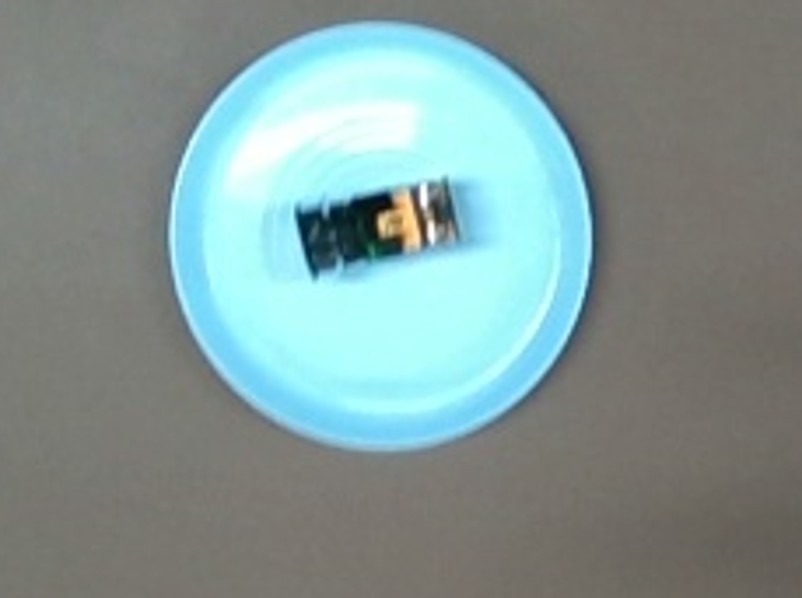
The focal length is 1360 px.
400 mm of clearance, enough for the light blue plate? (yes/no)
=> Yes.
